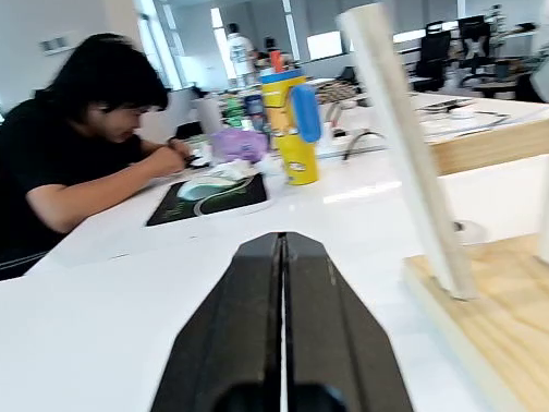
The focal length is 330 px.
From where this photo was taken, how far away is the spot at pixel (143, 317)?
A. 13.7 inches B. 24.4 inches C. 7.8 inches
A.
Estimate the camera's range to the spot at pixel (219, 288).
A. 9.6 inches B. 5.2 inches C. 2.8 inches D. 1.5 inches
C.
I need to know which of the spot at pixel (478, 121) and the spot at pixel (50, 276) is farther from the camera.
A. the spot at pixel (50, 276) B. the spot at pixel (478, 121)
B.
The spot at pixel (422, 221) closer than the spot at pixel (296, 287)?
A. Yes B. No
B.
Find the distance between the spot at pixel (465, 391) and the camera.
A. 15.4 inches B. 8.1 inches
B.
